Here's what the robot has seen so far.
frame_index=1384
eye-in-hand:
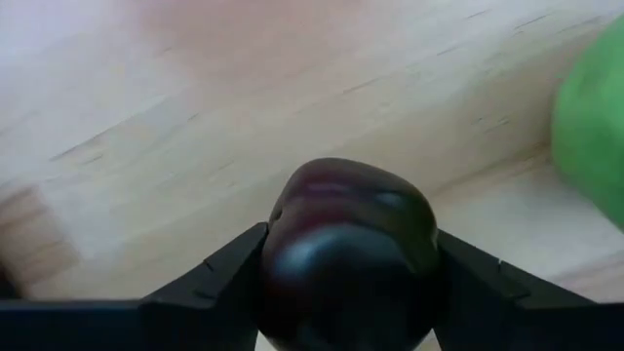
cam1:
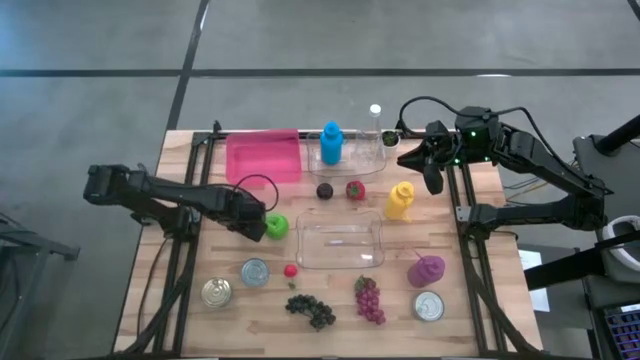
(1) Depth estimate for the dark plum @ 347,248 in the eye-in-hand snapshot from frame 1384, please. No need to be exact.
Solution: about 73 mm
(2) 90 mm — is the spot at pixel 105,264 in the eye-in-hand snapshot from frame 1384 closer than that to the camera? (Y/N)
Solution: N
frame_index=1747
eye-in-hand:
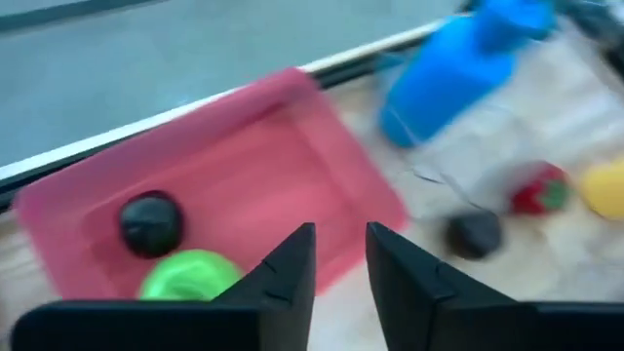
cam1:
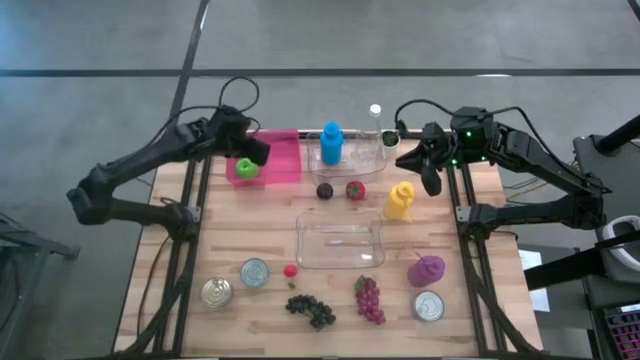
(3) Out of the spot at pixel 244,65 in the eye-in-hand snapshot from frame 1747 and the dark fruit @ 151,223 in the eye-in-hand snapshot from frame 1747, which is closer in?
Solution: the dark fruit @ 151,223 in the eye-in-hand snapshot from frame 1747
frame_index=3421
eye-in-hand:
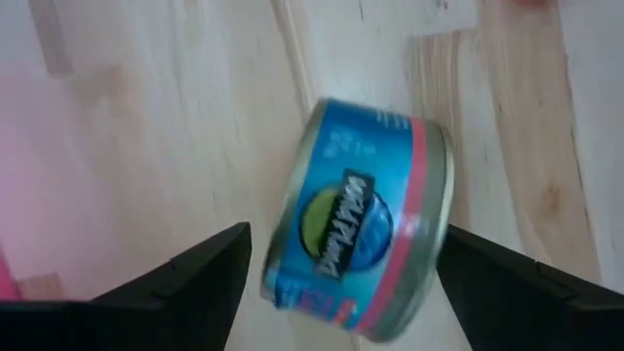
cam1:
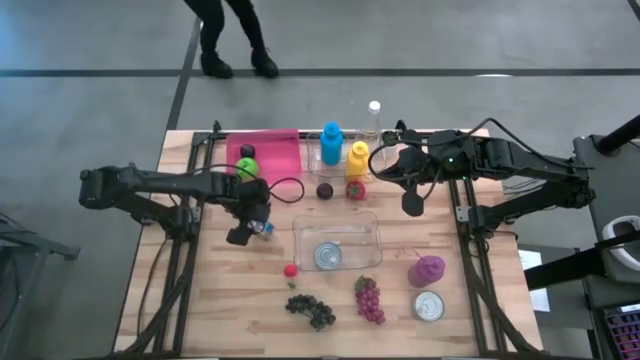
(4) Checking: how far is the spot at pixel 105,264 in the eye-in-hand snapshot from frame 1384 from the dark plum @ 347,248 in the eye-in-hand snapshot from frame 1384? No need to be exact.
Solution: about 125 mm
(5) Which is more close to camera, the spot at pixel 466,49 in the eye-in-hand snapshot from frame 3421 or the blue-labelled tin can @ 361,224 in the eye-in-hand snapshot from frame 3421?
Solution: the blue-labelled tin can @ 361,224 in the eye-in-hand snapshot from frame 3421
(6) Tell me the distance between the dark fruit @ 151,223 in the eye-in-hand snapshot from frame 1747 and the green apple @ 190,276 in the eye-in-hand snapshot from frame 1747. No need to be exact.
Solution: about 57 mm
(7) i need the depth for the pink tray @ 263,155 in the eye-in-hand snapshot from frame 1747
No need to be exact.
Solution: about 339 mm
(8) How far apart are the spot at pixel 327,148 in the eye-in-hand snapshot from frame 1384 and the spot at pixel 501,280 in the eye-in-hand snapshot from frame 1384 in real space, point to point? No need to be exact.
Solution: about 76 mm
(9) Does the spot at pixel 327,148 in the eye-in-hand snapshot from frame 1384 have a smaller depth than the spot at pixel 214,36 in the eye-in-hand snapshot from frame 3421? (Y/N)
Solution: Y
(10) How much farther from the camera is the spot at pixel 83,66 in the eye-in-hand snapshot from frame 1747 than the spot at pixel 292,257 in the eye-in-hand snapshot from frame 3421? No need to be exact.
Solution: 1149 mm
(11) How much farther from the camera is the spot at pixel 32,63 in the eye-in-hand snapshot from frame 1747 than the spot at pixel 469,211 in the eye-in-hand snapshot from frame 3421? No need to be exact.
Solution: 1030 mm
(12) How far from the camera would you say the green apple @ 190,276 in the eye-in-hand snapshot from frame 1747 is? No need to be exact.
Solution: about 225 mm
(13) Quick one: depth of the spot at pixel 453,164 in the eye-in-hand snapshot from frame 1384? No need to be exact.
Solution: about 124 mm
